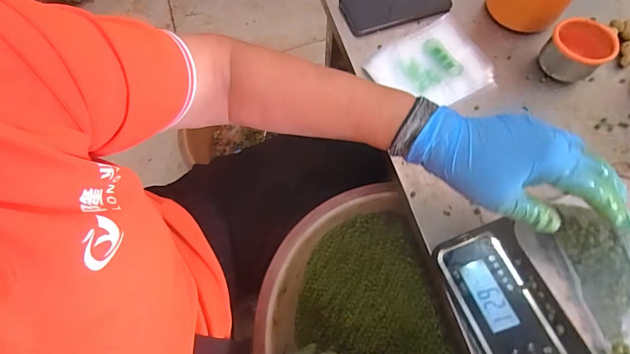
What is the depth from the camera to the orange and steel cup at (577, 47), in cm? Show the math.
Edge pixels: (539, 51), (618, 51)
Real size across the view ≈ 10.1 cm
Apparent size = 618 − 539 = 79 px
Focal length ≈ 380 px
Distance from the camera = focal length × real size / apparent size = 380 × 10.1 / 79 = 48.6 cm
